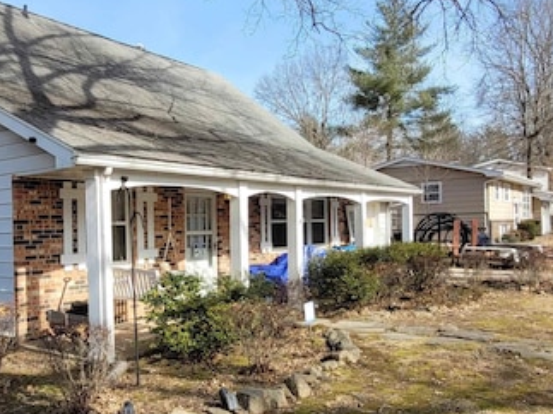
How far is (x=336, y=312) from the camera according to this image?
10570 mm

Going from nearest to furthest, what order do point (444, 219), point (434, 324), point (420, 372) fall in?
1. point (420, 372)
2. point (434, 324)
3. point (444, 219)

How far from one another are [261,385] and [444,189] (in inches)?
1002

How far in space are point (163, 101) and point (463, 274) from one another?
28.7ft

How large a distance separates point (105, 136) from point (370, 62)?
33344mm

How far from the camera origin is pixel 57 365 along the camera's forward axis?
5.93 m

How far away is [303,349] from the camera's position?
293 inches

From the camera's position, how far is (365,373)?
21.1ft

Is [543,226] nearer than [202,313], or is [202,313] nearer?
[202,313]

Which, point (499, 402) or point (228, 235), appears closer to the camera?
point (499, 402)

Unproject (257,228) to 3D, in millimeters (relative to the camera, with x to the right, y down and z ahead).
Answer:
(-466, 503, 13353)

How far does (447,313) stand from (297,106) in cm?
3060

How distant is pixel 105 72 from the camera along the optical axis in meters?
11.8

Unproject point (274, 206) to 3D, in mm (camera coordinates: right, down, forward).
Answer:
(-76, -10, 13795)

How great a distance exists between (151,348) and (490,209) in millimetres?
24861

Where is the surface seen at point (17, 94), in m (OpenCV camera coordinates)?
(-3.77, -1.64, 8.14)

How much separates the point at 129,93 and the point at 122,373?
6.73 meters

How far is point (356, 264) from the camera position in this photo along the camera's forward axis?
423 inches

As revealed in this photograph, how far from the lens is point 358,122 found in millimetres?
39415

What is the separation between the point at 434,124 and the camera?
40.5m

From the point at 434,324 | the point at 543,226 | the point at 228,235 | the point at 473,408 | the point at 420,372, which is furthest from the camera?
the point at 543,226

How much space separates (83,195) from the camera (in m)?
8.81

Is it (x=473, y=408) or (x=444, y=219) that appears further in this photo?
(x=444, y=219)
